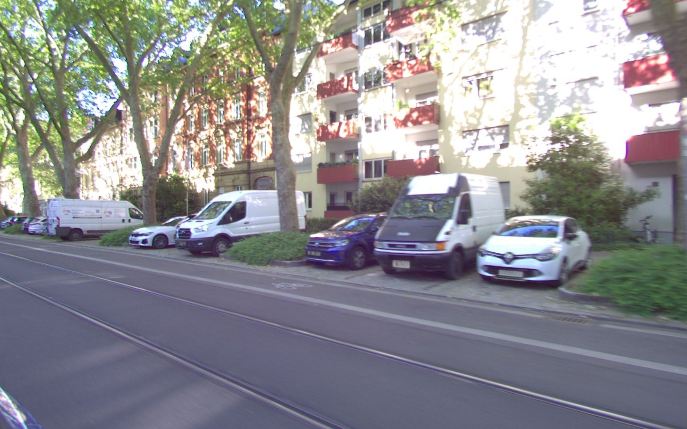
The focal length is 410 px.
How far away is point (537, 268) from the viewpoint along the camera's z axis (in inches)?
321

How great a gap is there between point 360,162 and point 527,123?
394 inches

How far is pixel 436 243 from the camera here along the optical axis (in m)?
9.07

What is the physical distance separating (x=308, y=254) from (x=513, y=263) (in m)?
5.48

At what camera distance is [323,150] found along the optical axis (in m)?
27.9

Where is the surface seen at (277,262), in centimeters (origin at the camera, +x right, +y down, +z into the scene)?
(-196, 138, 1209)

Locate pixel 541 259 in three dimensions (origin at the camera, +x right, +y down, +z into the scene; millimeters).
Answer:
(3940, 872, 8247)

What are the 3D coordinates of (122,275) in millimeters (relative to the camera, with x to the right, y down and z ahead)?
(-5480, 1459, 10094)

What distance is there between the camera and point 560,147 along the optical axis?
16270 millimetres

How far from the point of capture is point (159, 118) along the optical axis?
41940 mm

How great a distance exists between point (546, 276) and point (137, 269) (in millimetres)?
10266

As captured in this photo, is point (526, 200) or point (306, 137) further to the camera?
point (306, 137)

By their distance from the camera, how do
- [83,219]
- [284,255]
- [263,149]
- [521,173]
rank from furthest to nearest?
[263,149]
[83,219]
[521,173]
[284,255]

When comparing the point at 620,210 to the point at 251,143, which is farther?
the point at 251,143

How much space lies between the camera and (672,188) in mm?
16047

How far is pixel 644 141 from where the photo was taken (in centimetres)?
1557

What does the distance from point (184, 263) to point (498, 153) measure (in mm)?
15253

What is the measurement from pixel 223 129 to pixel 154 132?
495 inches

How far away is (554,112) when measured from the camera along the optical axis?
18.7m

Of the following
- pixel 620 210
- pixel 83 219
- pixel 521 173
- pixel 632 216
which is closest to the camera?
pixel 620 210

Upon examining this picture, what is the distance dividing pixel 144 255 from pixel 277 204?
5730mm

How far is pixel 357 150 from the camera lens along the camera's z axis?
27.7m

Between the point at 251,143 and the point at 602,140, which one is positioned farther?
the point at 251,143
